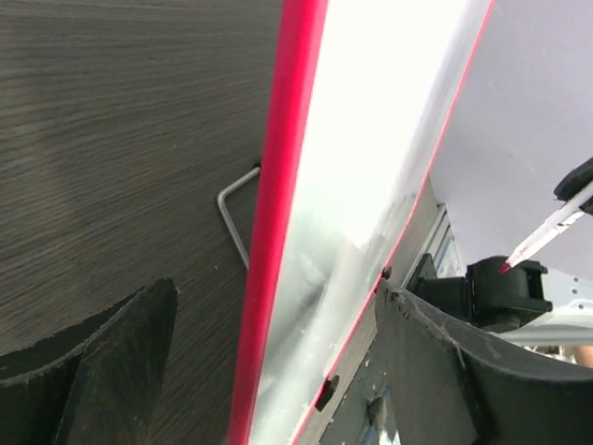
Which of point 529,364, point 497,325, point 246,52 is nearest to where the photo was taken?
point 529,364

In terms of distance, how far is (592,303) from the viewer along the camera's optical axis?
0.487m

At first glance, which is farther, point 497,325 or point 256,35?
point 497,325

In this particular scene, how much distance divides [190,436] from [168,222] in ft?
0.390

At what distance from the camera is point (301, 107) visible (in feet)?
0.226

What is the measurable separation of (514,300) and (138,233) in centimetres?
43.6

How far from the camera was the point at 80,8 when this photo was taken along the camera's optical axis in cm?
21.1

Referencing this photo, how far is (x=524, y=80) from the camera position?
698 mm

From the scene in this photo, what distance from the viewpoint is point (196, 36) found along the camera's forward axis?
285mm

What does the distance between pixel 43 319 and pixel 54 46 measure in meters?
0.125

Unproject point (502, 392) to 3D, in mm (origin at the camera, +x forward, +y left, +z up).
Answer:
(69, -34, -28)

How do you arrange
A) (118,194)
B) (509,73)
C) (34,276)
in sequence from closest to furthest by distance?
(34,276), (118,194), (509,73)

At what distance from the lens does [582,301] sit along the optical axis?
48.8 cm

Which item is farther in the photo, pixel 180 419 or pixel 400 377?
pixel 180 419

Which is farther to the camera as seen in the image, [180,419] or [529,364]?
[180,419]

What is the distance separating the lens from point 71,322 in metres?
0.179

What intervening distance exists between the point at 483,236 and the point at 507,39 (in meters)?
0.349

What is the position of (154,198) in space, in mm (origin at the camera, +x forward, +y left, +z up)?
(231, 78, 13)

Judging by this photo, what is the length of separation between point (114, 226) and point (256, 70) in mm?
192

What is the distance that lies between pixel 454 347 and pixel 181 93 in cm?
23.1

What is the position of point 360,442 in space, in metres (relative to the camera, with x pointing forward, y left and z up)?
(0.391, -0.061, -0.208)

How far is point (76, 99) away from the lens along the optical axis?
20.0 cm

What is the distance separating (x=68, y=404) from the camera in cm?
7.8
